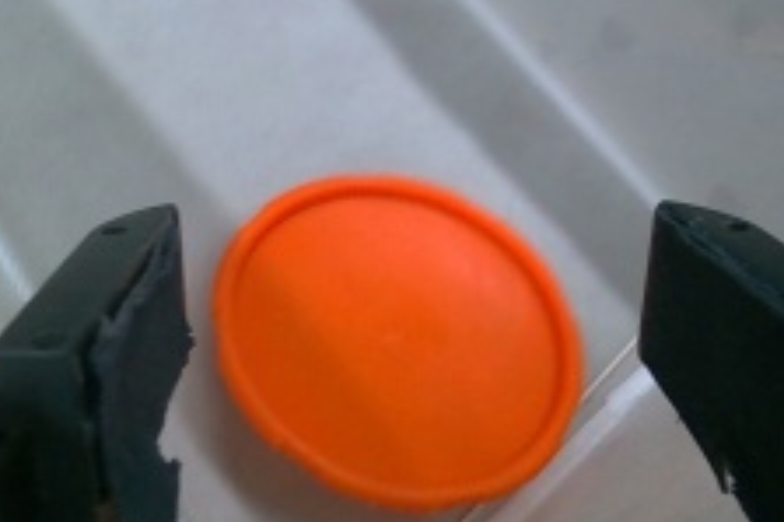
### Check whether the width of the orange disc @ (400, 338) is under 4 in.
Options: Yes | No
No

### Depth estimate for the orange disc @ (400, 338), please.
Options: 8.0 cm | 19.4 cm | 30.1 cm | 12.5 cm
30.1 cm

